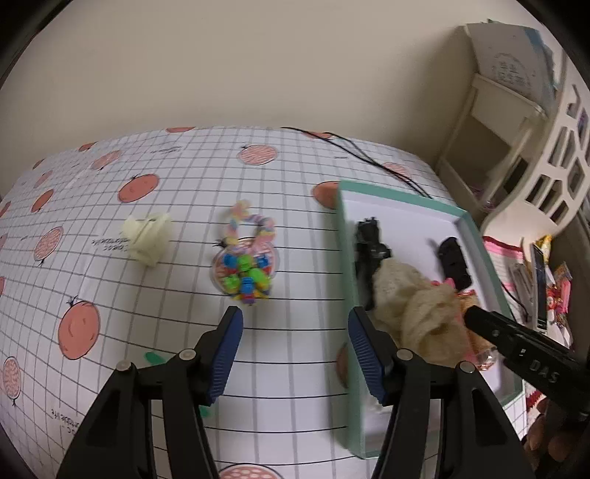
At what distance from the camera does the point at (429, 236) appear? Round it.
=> The point at (429, 236) sits about 0.27 m away.
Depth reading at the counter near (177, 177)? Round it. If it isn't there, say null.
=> Approximately 0.28 m.
